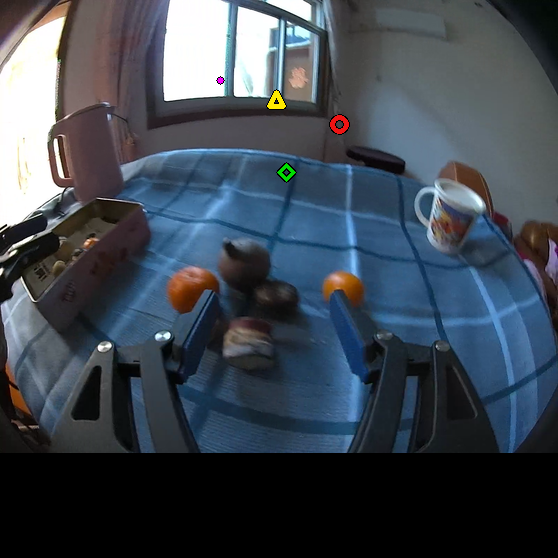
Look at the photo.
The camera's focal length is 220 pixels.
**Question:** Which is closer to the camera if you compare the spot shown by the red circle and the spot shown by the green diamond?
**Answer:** the spot shown by the green diamond

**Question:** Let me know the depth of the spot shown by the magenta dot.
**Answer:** 46.9 inches

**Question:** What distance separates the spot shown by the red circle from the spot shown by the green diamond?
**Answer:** 85.4 inches

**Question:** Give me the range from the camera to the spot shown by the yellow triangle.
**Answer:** 63.0 inches

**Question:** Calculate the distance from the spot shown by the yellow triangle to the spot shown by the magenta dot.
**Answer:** 23.0 inches

